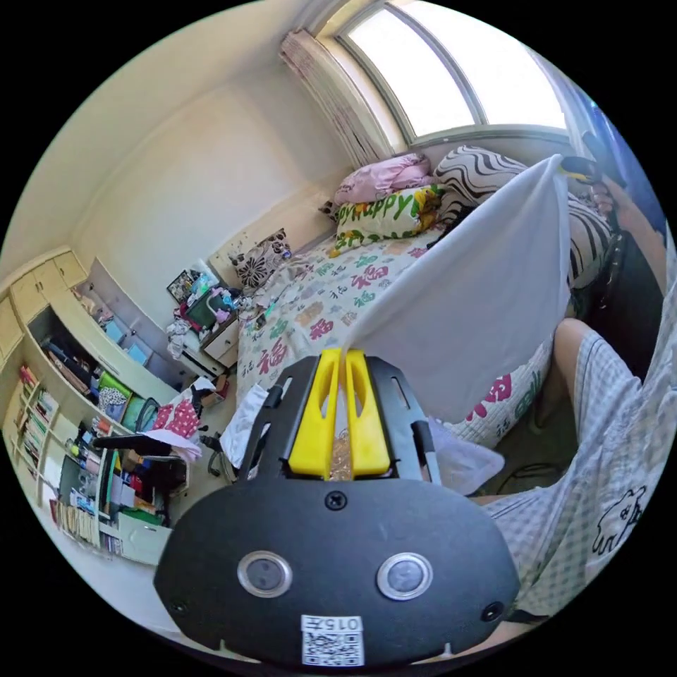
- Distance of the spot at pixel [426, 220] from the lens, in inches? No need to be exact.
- 43 in
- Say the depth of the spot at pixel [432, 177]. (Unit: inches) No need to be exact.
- 40 in
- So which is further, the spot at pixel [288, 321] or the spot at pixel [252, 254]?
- the spot at pixel [252, 254]
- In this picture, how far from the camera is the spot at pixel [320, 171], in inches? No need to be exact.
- 67 in
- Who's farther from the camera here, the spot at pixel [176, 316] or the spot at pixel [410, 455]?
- the spot at pixel [176, 316]
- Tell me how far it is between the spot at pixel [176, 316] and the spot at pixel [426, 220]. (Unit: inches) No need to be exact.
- 100 in
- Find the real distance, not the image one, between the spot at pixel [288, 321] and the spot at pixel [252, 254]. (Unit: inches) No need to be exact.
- 43 in
